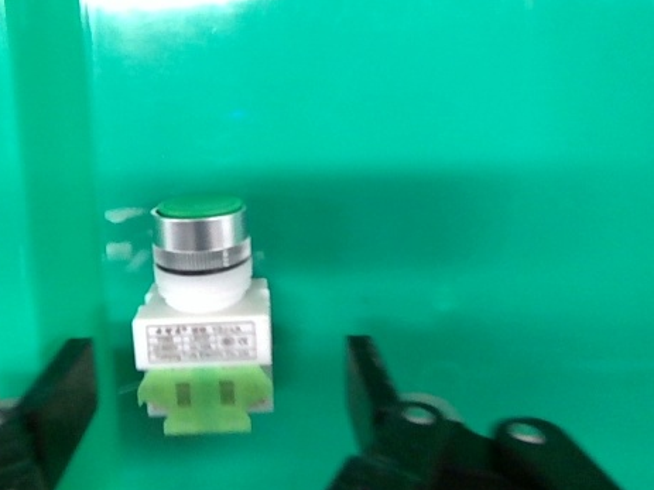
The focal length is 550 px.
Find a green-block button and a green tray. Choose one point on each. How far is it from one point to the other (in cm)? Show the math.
Green-block button: at (187, 205), depth ≈ 15.8 cm
Green tray: at (423, 43), depth ≈ 16.2 cm
Gap across the image ≈ 8.4 cm
Depth gap = 16.2 - 15.8 = 0.4 cm
Distance = √(gap across the image² + depth gap²) = √(8.4² + 0.4²) = 8.4 cm
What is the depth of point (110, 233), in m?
0.17
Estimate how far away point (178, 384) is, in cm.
14.6
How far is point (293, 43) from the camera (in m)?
0.16
